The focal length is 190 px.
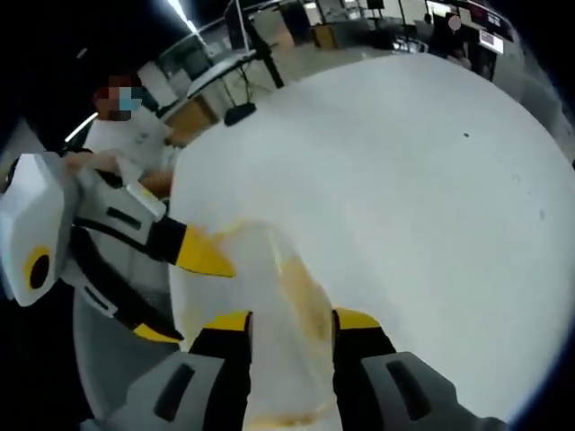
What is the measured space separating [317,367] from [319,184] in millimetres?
224

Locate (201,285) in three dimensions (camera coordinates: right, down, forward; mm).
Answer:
(-125, 92, 238)

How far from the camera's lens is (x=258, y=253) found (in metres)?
0.234

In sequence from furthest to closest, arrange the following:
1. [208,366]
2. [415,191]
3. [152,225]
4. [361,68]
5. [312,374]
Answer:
[361,68] → [415,191] → [312,374] → [152,225] → [208,366]

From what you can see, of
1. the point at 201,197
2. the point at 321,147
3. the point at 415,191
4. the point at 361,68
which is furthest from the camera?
the point at 361,68

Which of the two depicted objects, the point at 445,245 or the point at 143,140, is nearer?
the point at 445,245

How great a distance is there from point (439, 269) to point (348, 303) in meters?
0.106

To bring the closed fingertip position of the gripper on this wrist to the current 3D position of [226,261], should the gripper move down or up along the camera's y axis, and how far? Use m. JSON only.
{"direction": "up", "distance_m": 0.027}

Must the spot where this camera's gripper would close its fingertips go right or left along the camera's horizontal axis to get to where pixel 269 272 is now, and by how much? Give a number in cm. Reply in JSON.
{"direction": "left", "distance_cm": 3.6}

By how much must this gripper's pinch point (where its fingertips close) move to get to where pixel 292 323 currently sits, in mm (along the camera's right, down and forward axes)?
(-9, 52, 51)

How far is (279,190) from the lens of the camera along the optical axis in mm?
273

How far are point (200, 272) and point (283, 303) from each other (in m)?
0.112

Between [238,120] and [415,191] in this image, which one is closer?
[415,191]

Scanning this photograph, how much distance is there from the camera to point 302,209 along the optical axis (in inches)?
9.60

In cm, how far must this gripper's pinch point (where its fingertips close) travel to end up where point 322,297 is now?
6.3

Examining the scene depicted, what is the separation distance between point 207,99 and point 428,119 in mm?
2032

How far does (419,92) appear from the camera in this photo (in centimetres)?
30.0

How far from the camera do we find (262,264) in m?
0.224

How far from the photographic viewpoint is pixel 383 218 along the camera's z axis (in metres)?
0.201

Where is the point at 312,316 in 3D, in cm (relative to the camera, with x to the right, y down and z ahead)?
(2.2, 9.7, 17.6)

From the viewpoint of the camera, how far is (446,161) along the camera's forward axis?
7.95 inches

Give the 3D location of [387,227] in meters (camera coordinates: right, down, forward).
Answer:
(0.109, 0.007, 0.194)

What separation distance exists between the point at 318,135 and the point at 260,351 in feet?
1.104

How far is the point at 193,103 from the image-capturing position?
55.58 inches

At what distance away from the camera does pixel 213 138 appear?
0.455 meters

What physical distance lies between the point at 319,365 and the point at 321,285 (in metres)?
0.087

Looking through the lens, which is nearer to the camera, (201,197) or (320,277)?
(320,277)
